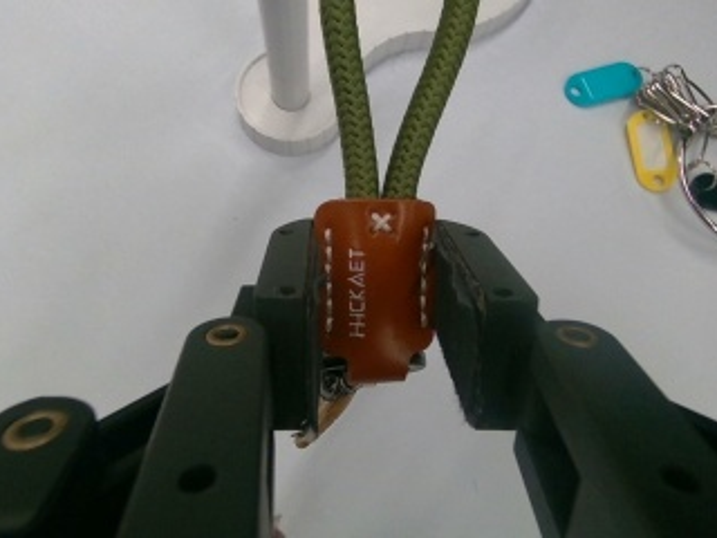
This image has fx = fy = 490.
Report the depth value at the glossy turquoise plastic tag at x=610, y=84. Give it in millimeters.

282 mm from the camera.

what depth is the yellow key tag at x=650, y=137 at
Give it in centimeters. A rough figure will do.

Estimated at 28 cm.

